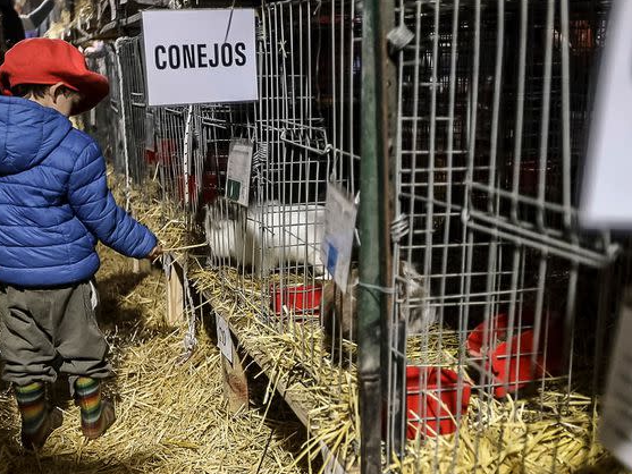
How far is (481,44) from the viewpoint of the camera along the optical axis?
2.93 metres

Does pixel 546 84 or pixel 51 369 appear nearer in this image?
pixel 546 84

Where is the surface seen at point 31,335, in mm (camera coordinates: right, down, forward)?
(-1152, 397, 2880)

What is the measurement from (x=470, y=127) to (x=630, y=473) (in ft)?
3.25

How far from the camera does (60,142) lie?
2.69 m

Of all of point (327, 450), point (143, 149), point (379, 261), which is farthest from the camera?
point (143, 149)

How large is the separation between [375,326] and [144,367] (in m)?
2.36

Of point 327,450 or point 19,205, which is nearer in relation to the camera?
point 327,450

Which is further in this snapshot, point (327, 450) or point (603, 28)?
point (603, 28)

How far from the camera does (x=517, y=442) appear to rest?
1.74 m

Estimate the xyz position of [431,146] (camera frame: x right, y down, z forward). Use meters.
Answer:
(0.25, -0.19, 1.53)

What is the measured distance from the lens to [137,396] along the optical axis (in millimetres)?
3424

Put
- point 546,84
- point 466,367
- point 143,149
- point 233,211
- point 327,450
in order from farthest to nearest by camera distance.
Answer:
point 143,149 → point 233,211 → point 466,367 → point 327,450 → point 546,84

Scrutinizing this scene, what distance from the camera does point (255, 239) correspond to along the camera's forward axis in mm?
2926

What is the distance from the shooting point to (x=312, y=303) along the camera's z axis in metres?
2.62

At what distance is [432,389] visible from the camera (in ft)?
6.17

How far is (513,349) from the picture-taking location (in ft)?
7.23

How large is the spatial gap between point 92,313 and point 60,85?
0.93 metres

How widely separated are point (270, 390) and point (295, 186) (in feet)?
3.77

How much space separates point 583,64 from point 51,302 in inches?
96.2

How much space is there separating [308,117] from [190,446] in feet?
4.77

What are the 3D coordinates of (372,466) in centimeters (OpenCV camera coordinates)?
(13, 54, 166)

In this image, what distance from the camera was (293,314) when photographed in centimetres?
253
